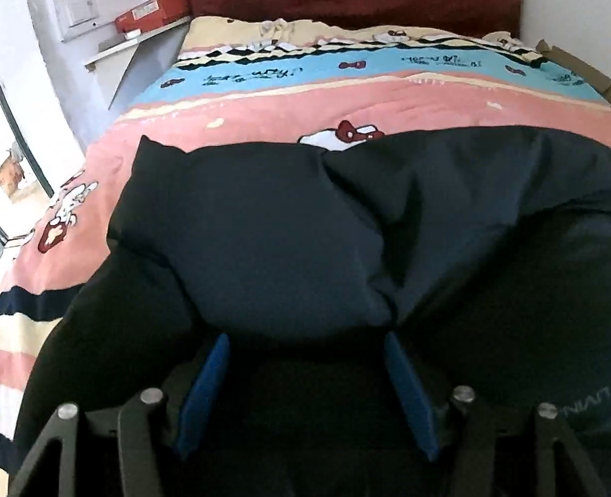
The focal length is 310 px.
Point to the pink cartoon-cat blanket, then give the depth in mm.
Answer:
(260, 128), 434 mm

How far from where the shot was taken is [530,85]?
0.606 meters

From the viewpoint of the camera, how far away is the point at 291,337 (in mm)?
114

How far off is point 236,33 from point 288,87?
58.1 centimetres

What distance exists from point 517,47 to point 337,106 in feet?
3.254

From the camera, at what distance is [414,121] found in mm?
431

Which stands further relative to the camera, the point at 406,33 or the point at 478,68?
the point at 406,33

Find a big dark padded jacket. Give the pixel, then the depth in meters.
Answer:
[360, 238], 0.111 meters

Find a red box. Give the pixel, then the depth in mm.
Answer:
(151, 16), 785 mm

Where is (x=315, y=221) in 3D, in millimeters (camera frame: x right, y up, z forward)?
(4, 10, 113)

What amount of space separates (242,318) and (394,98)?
0.519m

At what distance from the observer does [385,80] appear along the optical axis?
0.566 meters

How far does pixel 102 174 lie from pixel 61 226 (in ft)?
0.412

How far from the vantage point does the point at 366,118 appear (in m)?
0.441

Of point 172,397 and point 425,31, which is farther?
point 425,31

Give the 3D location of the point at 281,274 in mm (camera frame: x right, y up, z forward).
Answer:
(-9, -10, 113)

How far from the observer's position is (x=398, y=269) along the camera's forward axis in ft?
0.369

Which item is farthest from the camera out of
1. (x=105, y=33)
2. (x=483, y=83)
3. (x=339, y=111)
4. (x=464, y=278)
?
(x=105, y=33)

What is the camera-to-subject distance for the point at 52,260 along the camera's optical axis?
0.273 m

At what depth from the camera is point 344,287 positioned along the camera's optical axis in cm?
11.1
